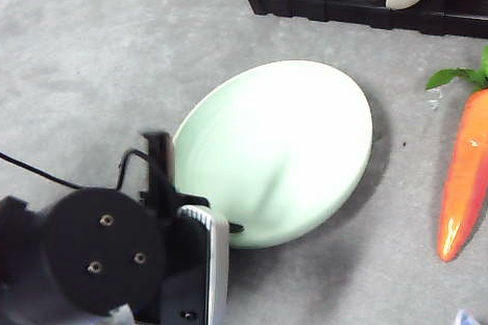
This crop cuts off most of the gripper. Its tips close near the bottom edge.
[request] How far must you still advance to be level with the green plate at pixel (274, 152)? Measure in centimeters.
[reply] 33.1
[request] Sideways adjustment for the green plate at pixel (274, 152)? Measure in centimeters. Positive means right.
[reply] -2.2
